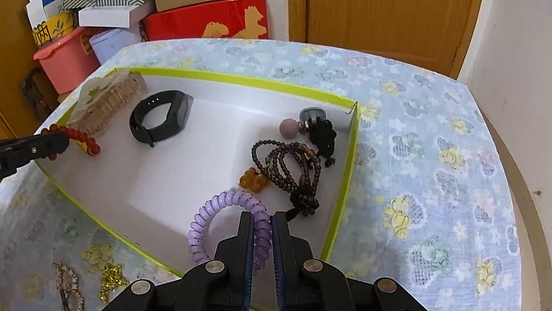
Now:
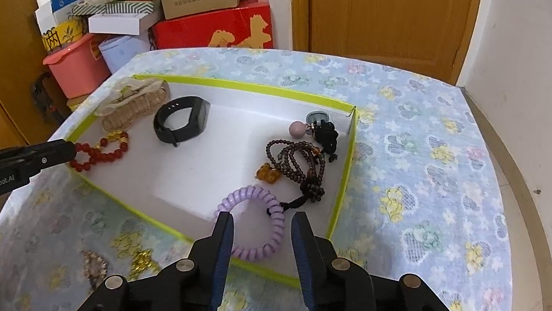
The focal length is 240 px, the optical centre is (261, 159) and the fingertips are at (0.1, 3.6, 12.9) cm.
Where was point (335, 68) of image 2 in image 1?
[333, 60]
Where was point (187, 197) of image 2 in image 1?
[162, 206]
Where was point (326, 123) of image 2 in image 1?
[322, 121]
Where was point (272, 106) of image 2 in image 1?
[261, 102]
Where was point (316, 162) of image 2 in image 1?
[310, 167]
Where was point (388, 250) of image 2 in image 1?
[393, 272]
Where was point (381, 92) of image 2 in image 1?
[383, 87]
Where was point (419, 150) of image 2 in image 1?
[426, 153]
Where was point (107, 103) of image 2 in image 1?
[83, 98]
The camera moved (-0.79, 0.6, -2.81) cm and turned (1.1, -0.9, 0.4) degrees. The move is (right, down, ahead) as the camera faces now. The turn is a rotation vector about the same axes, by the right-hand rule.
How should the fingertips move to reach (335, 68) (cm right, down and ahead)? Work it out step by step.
In image 1: (333, 60)
Lens distortion: too large to triangulate
Depth ≈ 29.7 cm
Right of the camera ≈ 10.0 cm
Down from the camera ≈ -12.2 cm
From the fingertips = (right, down, depth) - fingertips = (10.0, -12.2, 29.7) - (0.1, 3.6, 12.9) = (9.9, -15.8, 16.8) cm
If I closed now, would that point be between the fingertips? no
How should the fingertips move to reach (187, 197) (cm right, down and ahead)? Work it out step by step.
In image 1: (162, 206)
Lens distortion: too large to triangulate
Depth ≈ 18.4 cm
Right of the camera ≈ -5.9 cm
Down from the camera ≈ 3.1 cm
From the fingertips = (right, down, depth) - fingertips = (-5.9, 3.1, 18.4) - (0.1, 3.6, 12.9) = (-6.0, -0.5, 5.5) cm
If I closed now, would that point be between the fingertips? no
